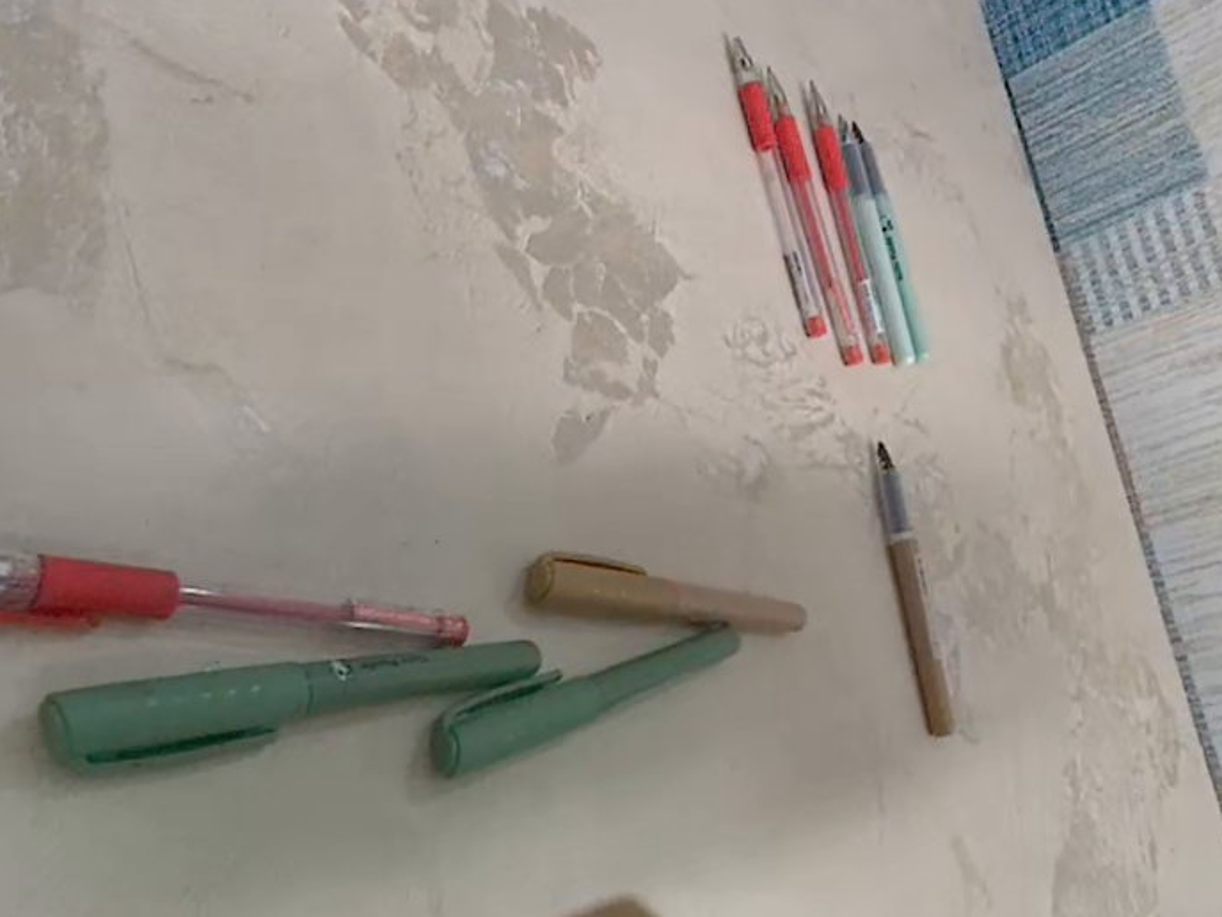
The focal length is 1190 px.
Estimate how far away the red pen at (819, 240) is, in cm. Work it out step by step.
Physical size ≈ 13.8 cm
Edge pixels: (772, 72), (855, 364)
Size in the image = sqrt((855 - 772)^2 + (364 - 72)^2) = 304 px
Distance from the camera = focal length * physical size / size in the image = 1190 * 13.8 / 304 = 54.0 cm
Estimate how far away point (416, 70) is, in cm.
38.9
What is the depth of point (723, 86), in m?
0.541
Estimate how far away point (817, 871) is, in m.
0.426
